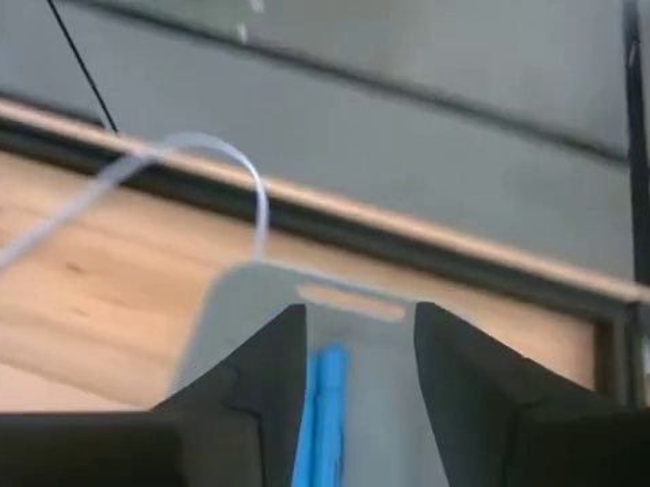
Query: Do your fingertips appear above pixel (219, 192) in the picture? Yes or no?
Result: no
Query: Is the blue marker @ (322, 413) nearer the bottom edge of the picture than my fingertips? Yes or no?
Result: yes
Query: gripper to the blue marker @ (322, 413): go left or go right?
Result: left
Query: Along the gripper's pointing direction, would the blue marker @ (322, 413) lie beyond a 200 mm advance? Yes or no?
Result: no
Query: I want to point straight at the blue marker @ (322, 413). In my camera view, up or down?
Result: down
